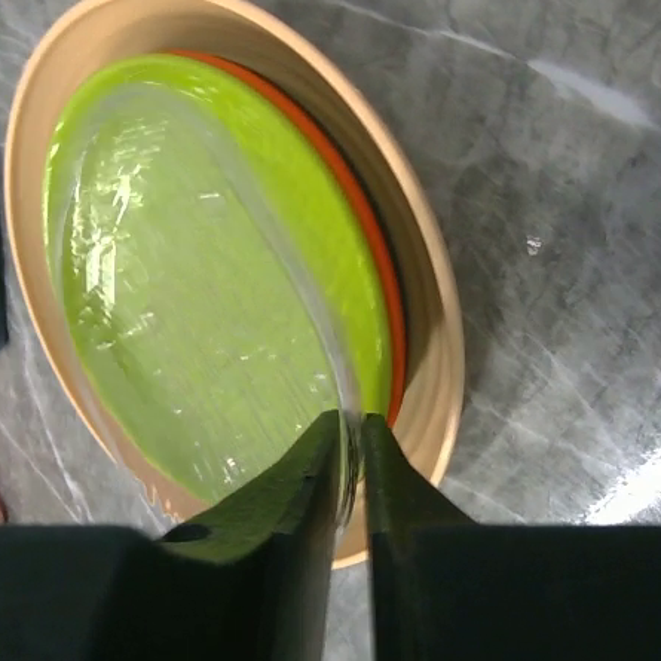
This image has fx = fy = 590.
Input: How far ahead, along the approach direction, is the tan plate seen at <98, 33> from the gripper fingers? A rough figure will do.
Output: 11 centimetres
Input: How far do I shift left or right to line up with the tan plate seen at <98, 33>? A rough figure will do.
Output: left by 8 centimetres
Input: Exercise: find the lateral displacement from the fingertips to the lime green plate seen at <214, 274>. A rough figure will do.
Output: left by 4 centimetres
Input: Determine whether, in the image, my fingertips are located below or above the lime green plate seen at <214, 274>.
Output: below
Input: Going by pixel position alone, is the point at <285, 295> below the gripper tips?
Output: no
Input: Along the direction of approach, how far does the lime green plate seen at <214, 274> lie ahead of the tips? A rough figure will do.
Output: 4 centimetres
